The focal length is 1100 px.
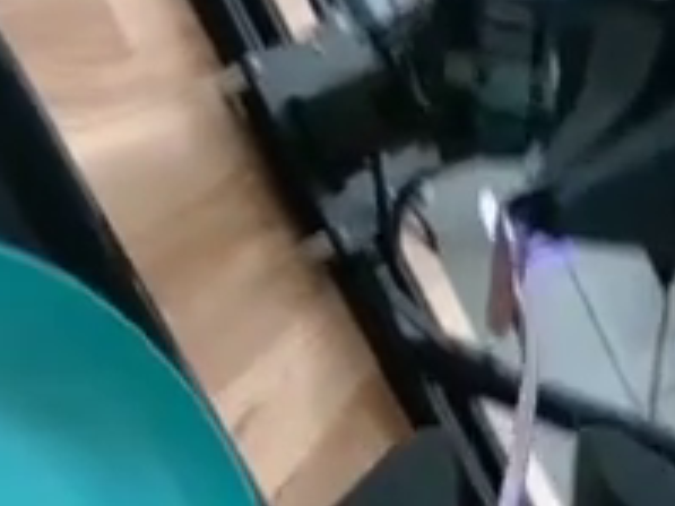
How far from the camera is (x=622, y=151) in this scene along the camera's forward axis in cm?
26.9

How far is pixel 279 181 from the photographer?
2.187 feet

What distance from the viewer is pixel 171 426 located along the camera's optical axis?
1.390 feet

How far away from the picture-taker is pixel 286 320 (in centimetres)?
60.5

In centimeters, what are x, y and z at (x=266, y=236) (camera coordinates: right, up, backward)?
(-3.9, 0.9, -62.7)

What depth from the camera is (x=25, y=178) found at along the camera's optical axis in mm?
442

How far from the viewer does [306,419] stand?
0.579m

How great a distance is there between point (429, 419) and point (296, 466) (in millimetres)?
155

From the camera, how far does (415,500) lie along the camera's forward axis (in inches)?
3.37

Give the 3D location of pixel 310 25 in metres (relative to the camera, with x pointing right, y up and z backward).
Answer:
(-0.018, 0.163, -0.804)

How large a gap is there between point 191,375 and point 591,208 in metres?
0.260

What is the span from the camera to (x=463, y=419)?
0.702 m

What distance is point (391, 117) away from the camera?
2.123 ft

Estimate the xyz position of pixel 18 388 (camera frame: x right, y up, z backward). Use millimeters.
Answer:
(-109, -47, -386)
